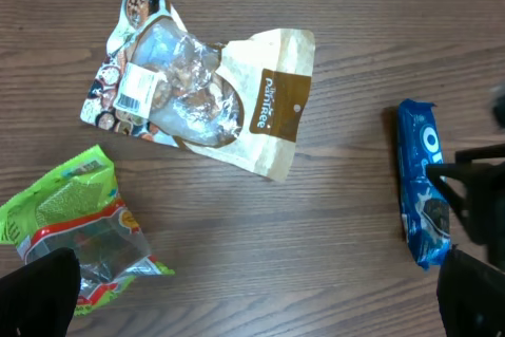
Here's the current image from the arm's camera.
- Confirm or deny: the white barcode label located at (x=134, y=93) is wider than 7.6 cm. (Y/N)
- N
- How much distance lies between the white barcode label located at (x=134, y=93) and the packet located at (x=425, y=208), point to point (centimetres)? Reply in plain English.
- Measured point to point, the white barcode label located at (x=134, y=93) and the packet located at (x=425, y=208) are 33.4 cm apart.
- Estimate the camera's range to the white barcode label located at (x=134, y=93). Give it in centimetres. Reply in plain English.
- The camera is separated from the white barcode label located at (x=134, y=93) by 34.1 cm.
- Work out how far the snack bag located at (x=205, y=98) is from the camera's viewpoint. Give it in centimetres. Reply in plain English.
- From the lens, the snack bag located at (x=205, y=98) is about 35.5 cm away.
